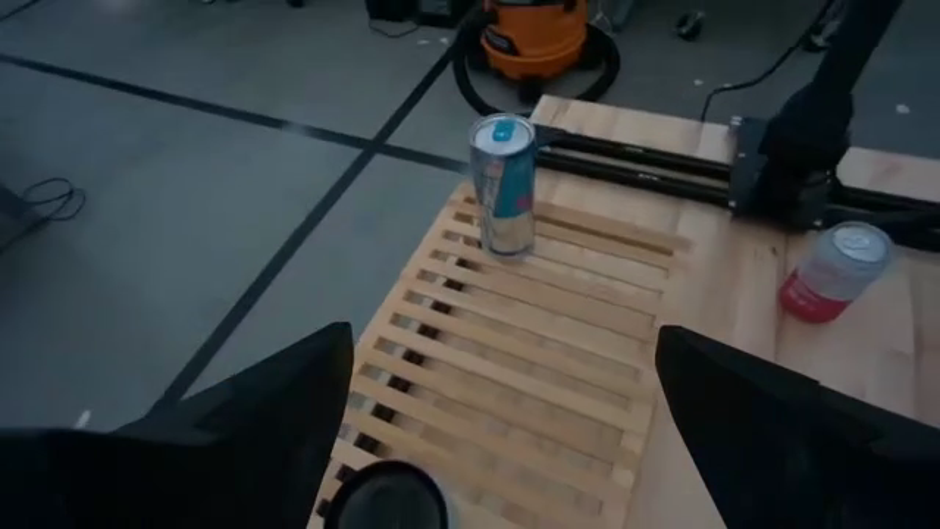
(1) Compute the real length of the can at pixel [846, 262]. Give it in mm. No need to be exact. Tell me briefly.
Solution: It's about 130 mm long.
